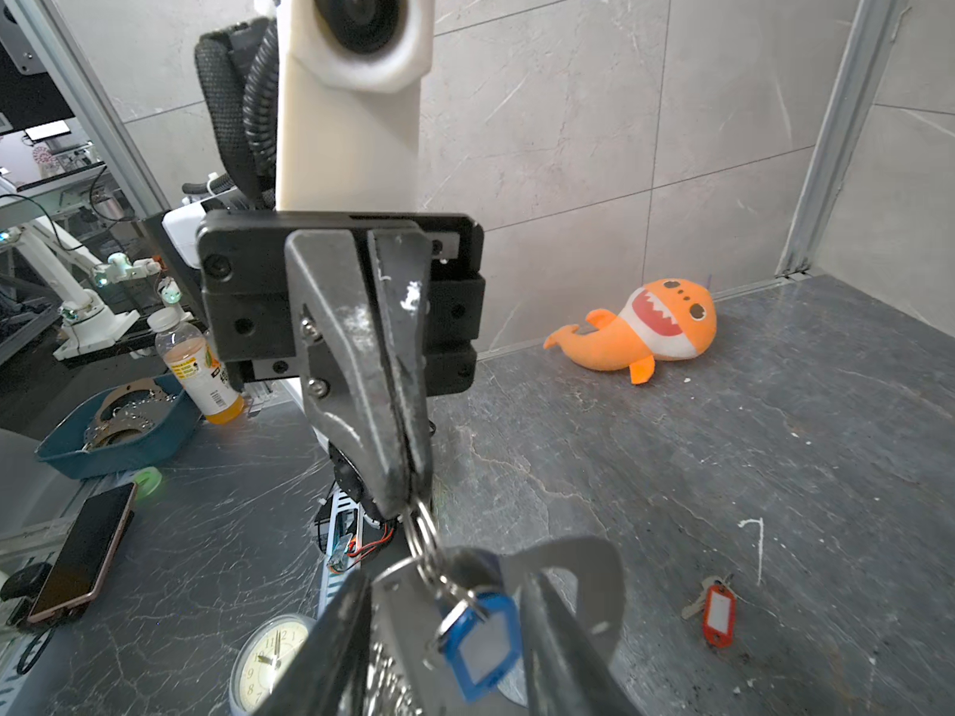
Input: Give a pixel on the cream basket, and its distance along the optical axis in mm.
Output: I don't see the cream basket anywhere in the frame.
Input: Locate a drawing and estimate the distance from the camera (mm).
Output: I'd need a view that shows the drawing, and this one doesn't.
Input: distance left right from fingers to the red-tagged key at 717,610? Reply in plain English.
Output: It comes to 244 mm right.
